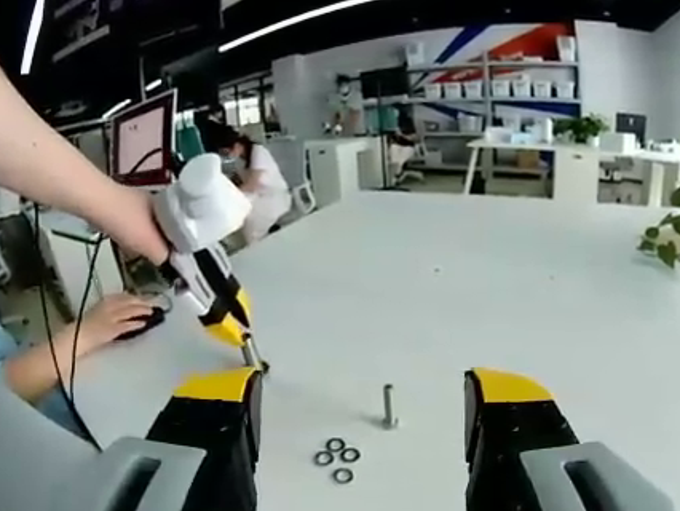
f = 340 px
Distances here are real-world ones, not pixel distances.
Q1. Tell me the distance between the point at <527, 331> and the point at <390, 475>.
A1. roughly 0.289 m

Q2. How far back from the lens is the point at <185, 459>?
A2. roughly 0.060 m

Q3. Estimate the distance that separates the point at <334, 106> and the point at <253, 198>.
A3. roughly 4.219 m

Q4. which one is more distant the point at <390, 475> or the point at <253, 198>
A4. the point at <253, 198>

